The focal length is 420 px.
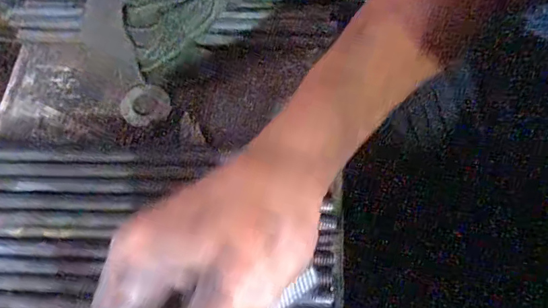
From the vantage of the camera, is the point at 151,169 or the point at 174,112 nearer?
the point at 151,169

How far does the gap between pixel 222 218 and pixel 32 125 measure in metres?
0.29

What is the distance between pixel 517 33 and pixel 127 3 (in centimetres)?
28.5

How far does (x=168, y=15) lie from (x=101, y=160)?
0.14 metres

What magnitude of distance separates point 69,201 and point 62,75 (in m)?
0.16

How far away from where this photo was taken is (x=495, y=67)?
0.27 meters

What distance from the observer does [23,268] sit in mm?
295

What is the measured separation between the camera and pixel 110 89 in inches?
15.65

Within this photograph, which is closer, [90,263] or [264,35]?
[90,263]

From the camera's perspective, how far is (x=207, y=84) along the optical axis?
0.39 meters

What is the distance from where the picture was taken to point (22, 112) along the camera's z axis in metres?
0.38

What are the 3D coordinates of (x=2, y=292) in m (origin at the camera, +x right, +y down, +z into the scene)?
(-0.187, 0.095, 0.290)

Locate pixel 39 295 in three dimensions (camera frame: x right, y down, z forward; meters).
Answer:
(-0.160, 0.097, 0.288)

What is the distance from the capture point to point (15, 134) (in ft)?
1.22

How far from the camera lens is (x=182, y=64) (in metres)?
0.39

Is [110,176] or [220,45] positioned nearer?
[110,176]

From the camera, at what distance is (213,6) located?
37.6 centimetres

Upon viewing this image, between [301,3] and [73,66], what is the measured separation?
8.91 inches

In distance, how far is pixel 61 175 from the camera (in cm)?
31.3

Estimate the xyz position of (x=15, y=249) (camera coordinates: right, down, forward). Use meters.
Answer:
(-0.184, 0.068, 0.300)

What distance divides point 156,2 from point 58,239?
20.2cm
